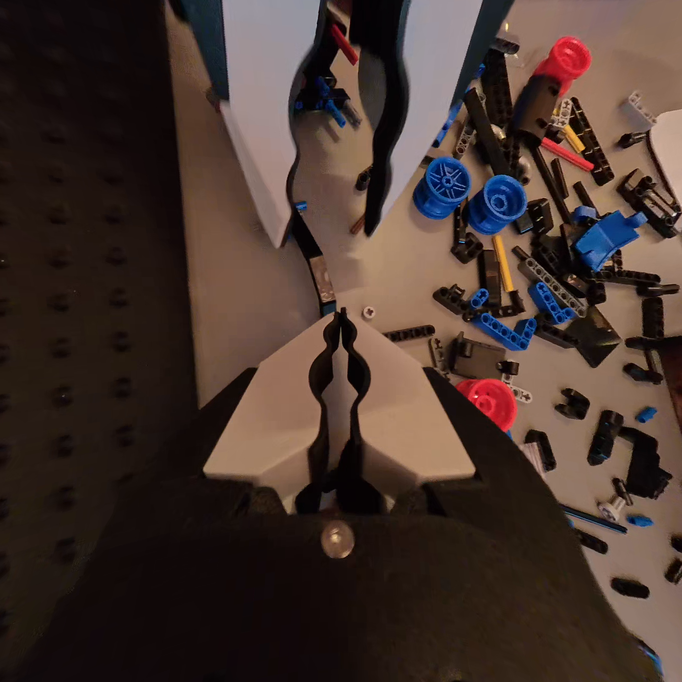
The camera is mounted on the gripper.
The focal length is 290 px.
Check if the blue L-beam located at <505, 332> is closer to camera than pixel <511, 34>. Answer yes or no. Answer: yes
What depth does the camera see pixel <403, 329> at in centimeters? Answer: 17.2 centimetres
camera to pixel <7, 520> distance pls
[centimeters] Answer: 11.7 centimetres
